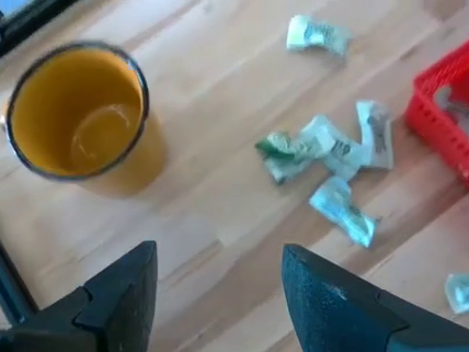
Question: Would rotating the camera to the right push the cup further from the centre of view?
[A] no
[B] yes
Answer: B

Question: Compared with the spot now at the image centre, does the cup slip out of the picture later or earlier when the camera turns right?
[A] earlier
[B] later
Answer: A

